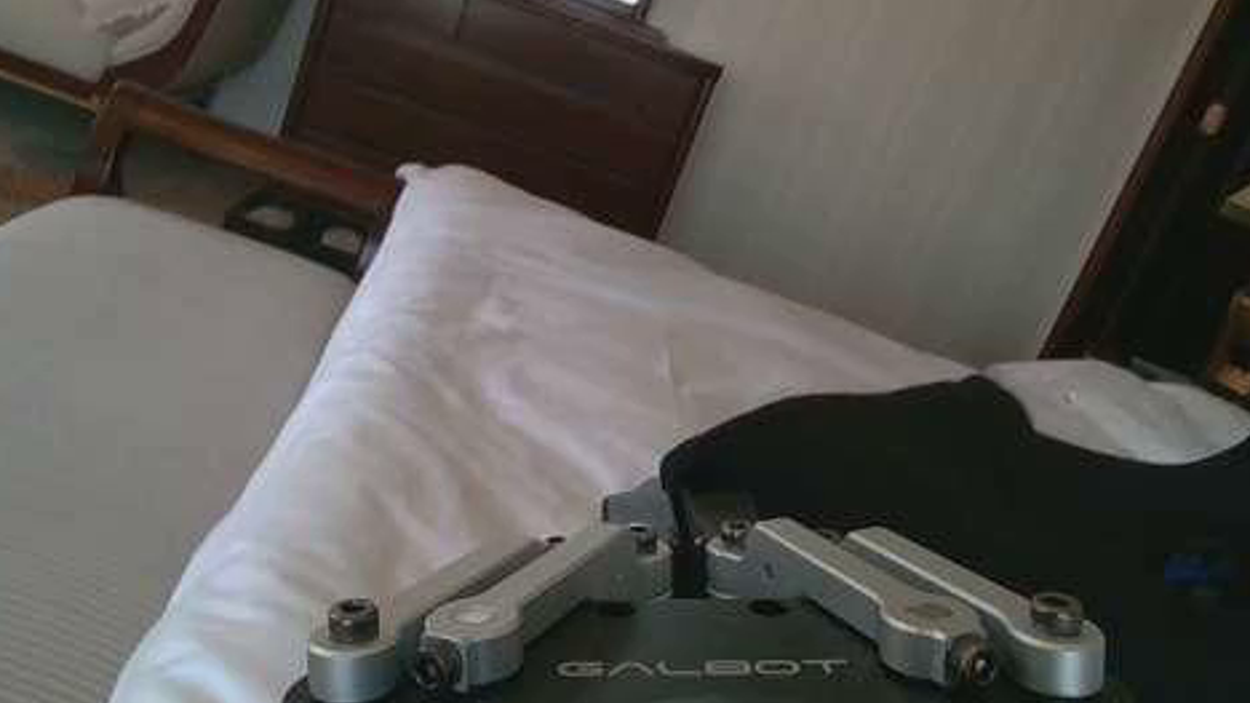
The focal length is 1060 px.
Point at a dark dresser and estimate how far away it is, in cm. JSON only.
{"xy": [439, 60], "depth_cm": 300.3}
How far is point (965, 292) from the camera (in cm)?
376.3
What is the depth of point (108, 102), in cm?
158.6
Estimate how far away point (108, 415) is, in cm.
98.2
